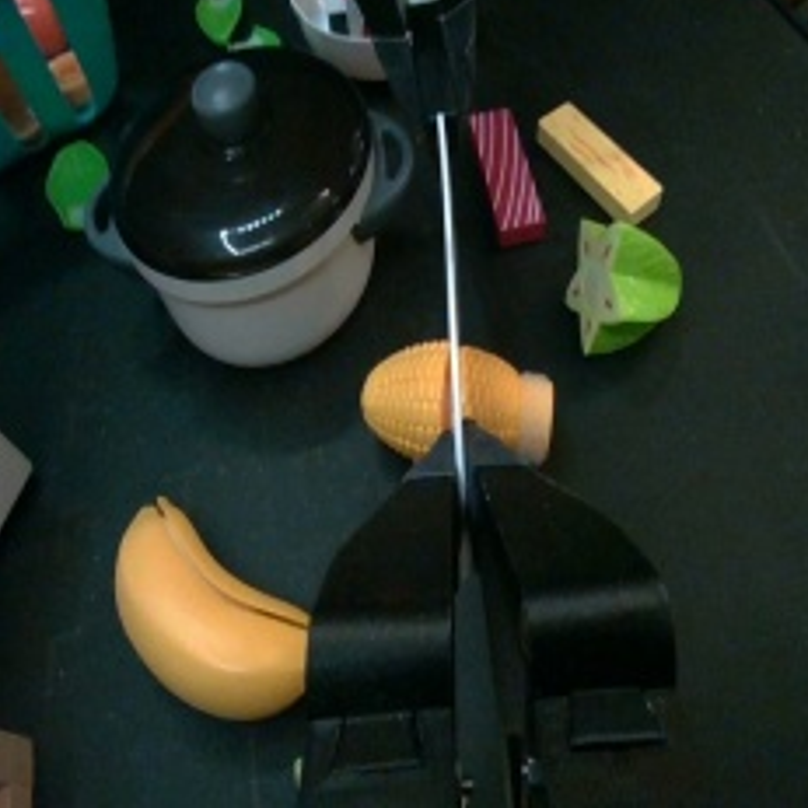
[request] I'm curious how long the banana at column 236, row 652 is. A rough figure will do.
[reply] About 7 centimeters.
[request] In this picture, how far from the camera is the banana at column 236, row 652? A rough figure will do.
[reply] Maybe 17 centimeters.
